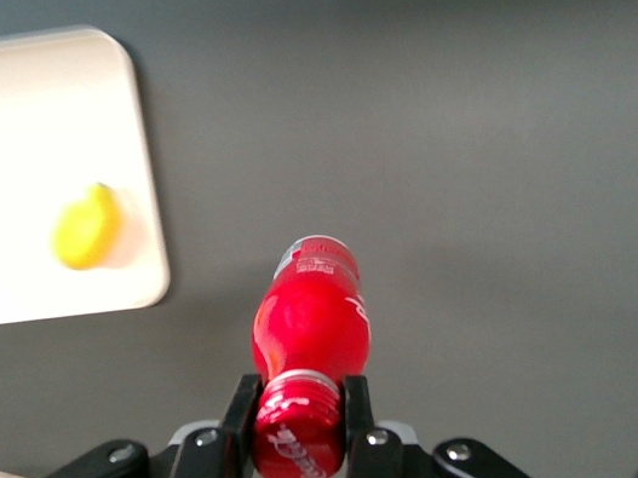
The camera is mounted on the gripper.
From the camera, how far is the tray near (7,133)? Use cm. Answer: 45.6
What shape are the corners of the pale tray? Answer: The tray's visible corners are rounded.
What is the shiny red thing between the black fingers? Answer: A red bottle
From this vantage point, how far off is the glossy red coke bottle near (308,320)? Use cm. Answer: 17.1
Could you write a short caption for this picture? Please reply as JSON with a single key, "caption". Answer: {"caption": "A gripper holds its catch above a plain grey surface, with a tray off to one side"}
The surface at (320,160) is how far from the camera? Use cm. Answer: 44.9
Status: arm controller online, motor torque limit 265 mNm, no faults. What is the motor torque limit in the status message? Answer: The motor torque limit is 265 mNm.
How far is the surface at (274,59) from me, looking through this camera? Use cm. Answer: 43.8
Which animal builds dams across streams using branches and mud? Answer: The beaver
